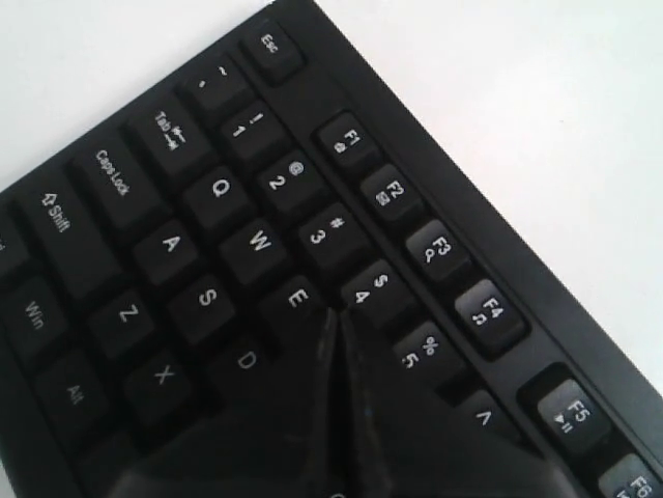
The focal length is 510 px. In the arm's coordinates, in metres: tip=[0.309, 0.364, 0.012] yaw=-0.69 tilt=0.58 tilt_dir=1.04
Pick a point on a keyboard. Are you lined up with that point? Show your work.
Keyboard: at (265, 191)
Spot straight below the gripper: (338, 370)
Error right in the picture ~ -0.020 m
Error up in the picture ~ 0.047 m
Picture right, in the arm's axes = (cos(yaw), sin(yaw)) = (cos(-0.69), sin(-0.69)) = (0.771, -0.637)
Picture up, in the arm's axes = (-sin(yaw), cos(yaw)) = (0.637, 0.771)
Move = error right * picture right + error up * picture up = -0.020 * (0.771, -0.637) + 0.047 * (0.637, 0.771) = (0.015, 0.049) m
Goal = tip + move = (0.309, 0.364) + (0.015, 0.049) = (0.324, 0.413) m
Distance to move = sqrt(0.015**2 + 0.049**2) = 0.051 m
Lined up (within 0.02 m)? 0.051 >= 0.02, so no
